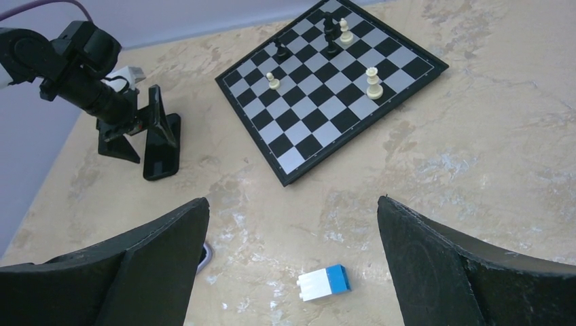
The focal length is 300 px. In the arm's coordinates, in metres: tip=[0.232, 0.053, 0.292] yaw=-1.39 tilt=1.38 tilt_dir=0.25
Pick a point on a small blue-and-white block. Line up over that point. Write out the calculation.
Small blue-and-white block: at (320, 283)
Going straight down, the gripper lands at: (368, 295)
Error right in the picture ≈ -0.053 m
Error up in the picture ≈ 0.013 m
Picture right, in the arm's axes = (cos(yaw), sin(yaw)) = (cos(-1.39), sin(-1.39)) = (0.180, -0.984)
Picture up, in the arm's axes = (-sin(yaw), cos(yaw)) = (0.984, 0.180)
Move = error right × picture right + error up × picture up = -0.053 × (0.180, -0.984) + 0.013 × (0.984, 0.180) = (0.003, 0.054) m
Target = tip + move = (0.232, 0.053) + (0.003, 0.054) = (0.235, 0.107) m
Distance to move = √(0.003² + 0.054²) = 0.054 m
Lined up to begin with (within 0.02 m)? 0.054 ≥ 0.02, so no
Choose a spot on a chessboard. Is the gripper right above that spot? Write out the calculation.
Chessboard: at (305, 118)
Going straight down, the gripper lands at: (368, 295)
Error right in the picture ≈ -0.063 m
Error up in the picture ≈ 0.274 m
Picture right, in the arm's axes = (cos(yaw), sin(yaw)) = (cos(-1.39), sin(-1.39)) = (0.180, -0.984)
Picture up, in the arm's axes = (-sin(yaw), cos(yaw)) = (0.984, 0.180)
Move = error right × picture right + error up × picture up = -0.063 × (0.180, -0.984) + 0.274 × (0.984, 0.180) = (0.258, 0.111) m
Target = tip + move = (0.232, 0.053) + (0.258, 0.111) = (0.490, 0.164) m
Distance to move = √(0.258² + 0.111²) = 0.281 m
Lined up (within 0.02 m)? 0.281 ≥ 0.02, so no
